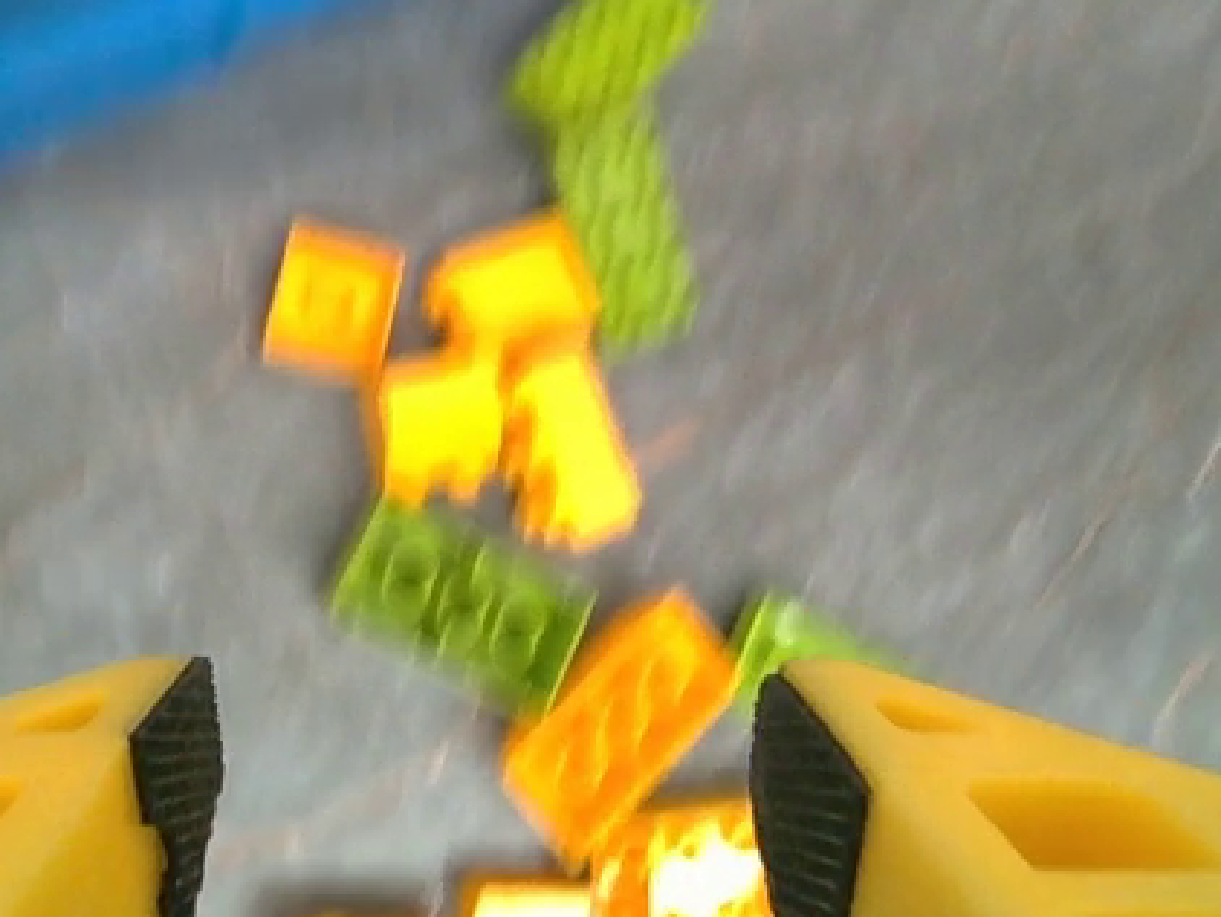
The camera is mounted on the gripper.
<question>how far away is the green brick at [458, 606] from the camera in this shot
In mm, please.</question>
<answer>294 mm</answer>
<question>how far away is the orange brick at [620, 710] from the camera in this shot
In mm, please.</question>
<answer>303 mm</answer>
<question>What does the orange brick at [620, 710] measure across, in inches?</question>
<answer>1.5 in</answer>
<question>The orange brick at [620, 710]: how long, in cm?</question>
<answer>7.0 cm</answer>
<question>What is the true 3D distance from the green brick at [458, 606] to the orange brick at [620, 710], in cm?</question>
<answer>5.4 cm</answer>
